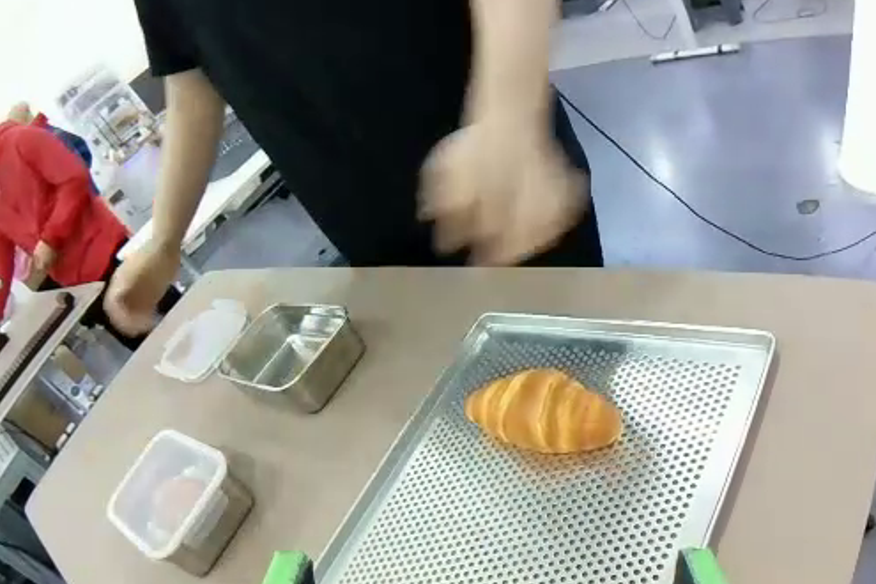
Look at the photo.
the golden croissant breadth ... 6.6 centimetres
3D distance between the perforated metal tray at 494,577 and the golden croissant at 537,409 ... 13.1 centimetres
